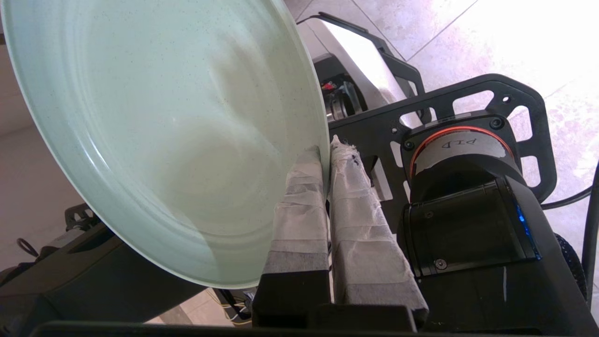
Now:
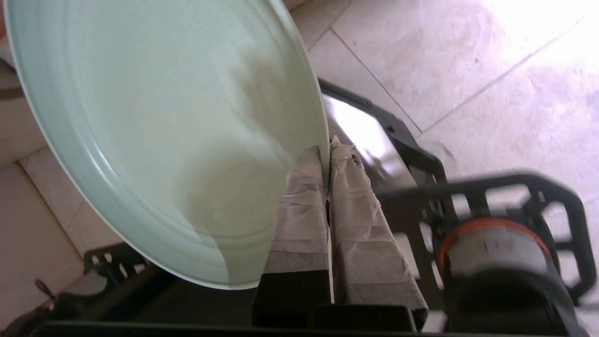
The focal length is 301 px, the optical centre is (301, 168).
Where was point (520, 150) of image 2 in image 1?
[480, 70]
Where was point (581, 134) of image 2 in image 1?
[523, 53]
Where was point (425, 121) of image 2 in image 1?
[408, 52]
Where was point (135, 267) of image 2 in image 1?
hidden
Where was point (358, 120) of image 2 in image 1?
[358, 43]
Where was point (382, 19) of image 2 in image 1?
out of view
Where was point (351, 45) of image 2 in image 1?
out of view
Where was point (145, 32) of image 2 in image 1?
out of view
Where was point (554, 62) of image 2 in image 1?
out of view
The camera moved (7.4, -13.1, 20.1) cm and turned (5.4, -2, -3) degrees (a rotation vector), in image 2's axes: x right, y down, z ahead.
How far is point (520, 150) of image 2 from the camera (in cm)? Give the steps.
Match in image 1: (480, 70)
Lens distortion: small
Corrected for the turn = (480, 70) rotated by (-5.4, 2, 3) degrees = (494, 108)
Parallax in y = 108 - 150 = -42 px
Pixels from centre = 108 - 168 = -60 px
Depth = (focal length × move down - pixels from centre × move ahead) / parallax = (301 × (-13.1) - (-60) × 20.1) / (-42) = (-3943.1 - (-1206)) / (-42) = -2737.1 / (-42) = 65.2 cm
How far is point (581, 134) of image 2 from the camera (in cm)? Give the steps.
Match in image 1: (523, 53)
Lens distortion: small
Corrected for the turn = (523, 53) rotated by (-5.4, 2, 3) degrees = (538, 94)
Parallax in x = 538 - 581 = -43 px
Pixels from centre = 538 - 301 = 237 px
Depth = (focal length × move right - pixels from centre × move ahead) / parallax = (301 × 7.4 - 237 × 20.1) / (-43) = (2227.4 - 4763.7) / (-43) = -2536.3 / (-43) = 59.0 cm
